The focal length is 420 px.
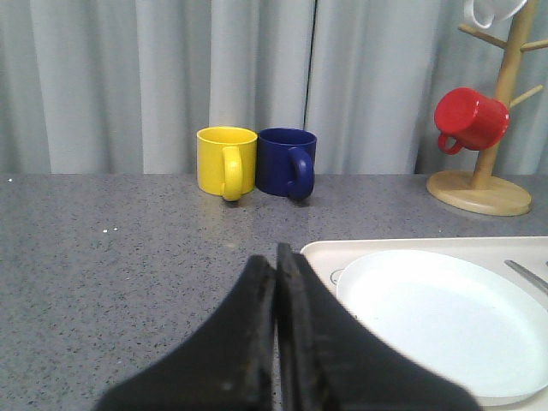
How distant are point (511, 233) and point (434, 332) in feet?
0.845

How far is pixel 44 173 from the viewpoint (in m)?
0.678

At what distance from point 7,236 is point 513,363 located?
0.522 metres

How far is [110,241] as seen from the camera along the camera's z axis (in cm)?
48.3

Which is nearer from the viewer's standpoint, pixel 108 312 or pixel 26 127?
pixel 108 312

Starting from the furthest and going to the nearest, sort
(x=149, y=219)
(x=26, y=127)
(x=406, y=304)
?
(x=26, y=127) → (x=149, y=219) → (x=406, y=304)

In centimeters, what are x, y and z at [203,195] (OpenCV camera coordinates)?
(-10.4, 1.3, 61.0)

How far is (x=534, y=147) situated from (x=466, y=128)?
28.8 cm

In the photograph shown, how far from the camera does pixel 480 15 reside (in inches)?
20.49

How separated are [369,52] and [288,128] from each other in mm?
169

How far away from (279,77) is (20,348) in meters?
0.478

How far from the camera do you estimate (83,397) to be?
0.964ft

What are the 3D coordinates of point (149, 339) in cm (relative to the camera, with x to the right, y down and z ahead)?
(-10.3, 12.5, 34.6)

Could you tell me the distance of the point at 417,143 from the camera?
0.710 metres

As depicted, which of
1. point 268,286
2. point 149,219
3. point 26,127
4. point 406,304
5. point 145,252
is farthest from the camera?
point 26,127

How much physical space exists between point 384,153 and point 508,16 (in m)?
0.268

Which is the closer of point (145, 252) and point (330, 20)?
point (145, 252)

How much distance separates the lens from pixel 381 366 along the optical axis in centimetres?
6.5

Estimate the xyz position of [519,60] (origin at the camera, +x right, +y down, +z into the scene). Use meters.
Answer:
(0.329, -0.170, 0.570)

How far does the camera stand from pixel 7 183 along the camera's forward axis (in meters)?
0.615

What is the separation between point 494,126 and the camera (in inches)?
21.95

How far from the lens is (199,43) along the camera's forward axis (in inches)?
25.08

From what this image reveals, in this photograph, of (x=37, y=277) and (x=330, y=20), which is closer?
(x=37, y=277)
